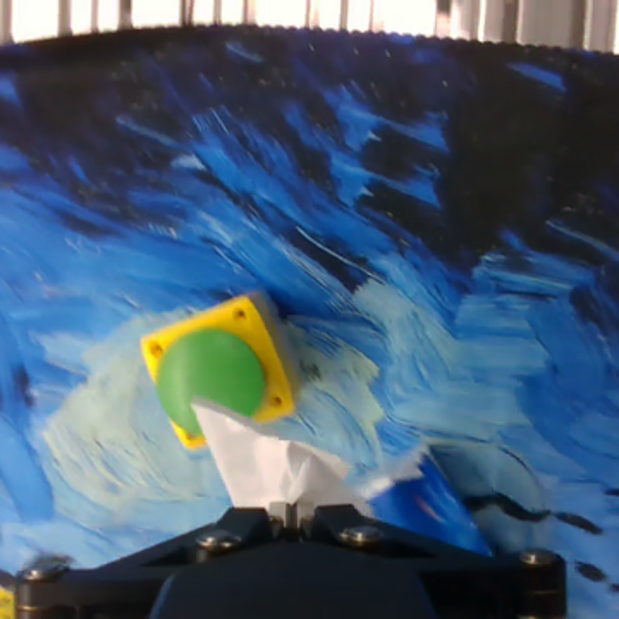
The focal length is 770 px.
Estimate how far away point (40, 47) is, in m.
0.484
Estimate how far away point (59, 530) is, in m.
0.519
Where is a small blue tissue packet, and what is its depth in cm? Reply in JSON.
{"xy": [411, 497], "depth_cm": 46.2}
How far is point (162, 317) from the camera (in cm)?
50.0
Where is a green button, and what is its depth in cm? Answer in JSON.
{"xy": [208, 368], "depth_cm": 40.9}
